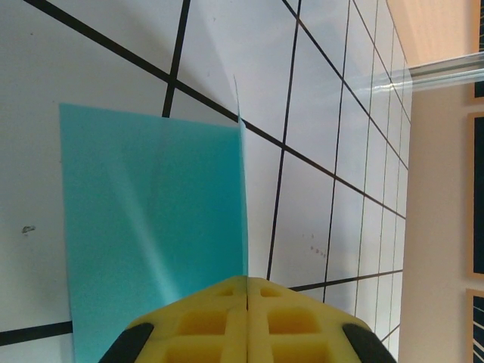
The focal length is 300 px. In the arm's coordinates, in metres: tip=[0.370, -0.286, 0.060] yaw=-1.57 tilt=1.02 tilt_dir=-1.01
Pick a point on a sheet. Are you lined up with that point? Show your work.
Sheet: at (152, 228)
Spot straight below the gripper: (147, 266)
Offset right in the picture ≈ 0.003 m
Offset up in the picture ≈ 0.015 m
Picture right, in the arm's axes = (cos(yaw), sin(yaw)) = (cos(-1.57), sin(-1.57)) = (0.001, -1.000)
Picture up, in the arm's axes = (-sin(yaw), cos(yaw)) = (1.000, 0.001)
Move = offset right × picture right + offset up × picture up = 0.003 × (0.001, -1.000) + 0.015 × (1.000, 0.001) = (0.015, -0.003) m
Goal = tip + move = (0.370, -0.286) + (0.015, -0.003) = (0.385, -0.289) m
Distance to move = √(0.015² + (-0.003)²) = 0.015 m
Lined up (within 0.02 m)? 0.015 < 0.02, so yes
